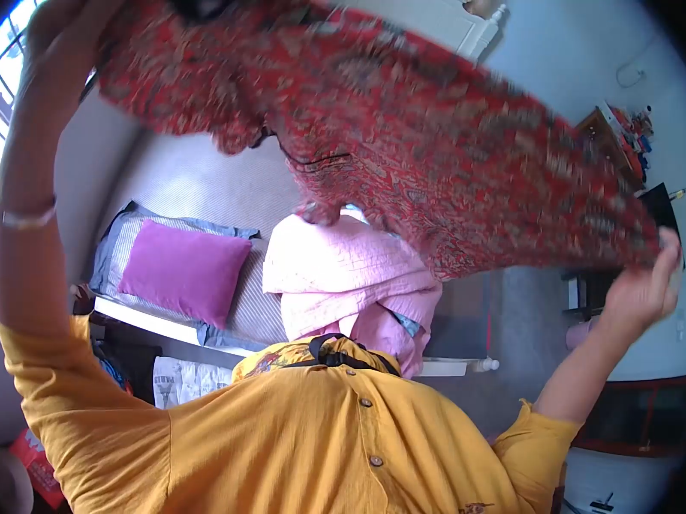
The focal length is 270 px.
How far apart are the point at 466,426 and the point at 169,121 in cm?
43.9

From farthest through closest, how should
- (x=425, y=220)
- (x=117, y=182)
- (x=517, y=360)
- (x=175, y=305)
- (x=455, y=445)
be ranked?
(x=517, y=360), (x=117, y=182), (x=175, y=305), (x=425, y=220), (x=455, y=445)

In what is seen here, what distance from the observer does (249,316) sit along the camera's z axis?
2.364 feet

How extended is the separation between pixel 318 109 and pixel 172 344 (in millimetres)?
1329

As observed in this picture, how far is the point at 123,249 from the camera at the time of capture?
0.720 meters

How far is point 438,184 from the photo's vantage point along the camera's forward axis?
28.3 centimetres

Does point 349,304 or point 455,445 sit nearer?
point 455,445

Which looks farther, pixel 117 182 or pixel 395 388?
pixel 117 182

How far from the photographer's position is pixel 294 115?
0.714 feet

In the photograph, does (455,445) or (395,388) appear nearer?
(455,445)

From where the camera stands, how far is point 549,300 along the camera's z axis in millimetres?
1532

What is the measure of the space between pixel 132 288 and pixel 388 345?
0.811 metres

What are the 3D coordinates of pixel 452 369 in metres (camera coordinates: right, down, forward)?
(0.428, 0.430, 0.895)

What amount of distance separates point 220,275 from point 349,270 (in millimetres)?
361

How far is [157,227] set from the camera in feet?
2.347

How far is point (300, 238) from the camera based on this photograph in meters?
0.752

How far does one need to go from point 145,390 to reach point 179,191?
88.9cm

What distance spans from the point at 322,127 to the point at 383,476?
0.336 metres

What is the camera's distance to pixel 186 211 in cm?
91.3

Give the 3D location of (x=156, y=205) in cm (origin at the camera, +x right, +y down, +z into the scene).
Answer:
(-78.0, -22.1, 89.8)

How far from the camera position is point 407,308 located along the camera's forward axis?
0.727 m

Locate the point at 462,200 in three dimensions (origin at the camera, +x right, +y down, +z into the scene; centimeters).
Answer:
(14.0, -6.6, 28.2)

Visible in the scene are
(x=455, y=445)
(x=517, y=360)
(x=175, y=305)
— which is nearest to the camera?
(x=455, y=445)
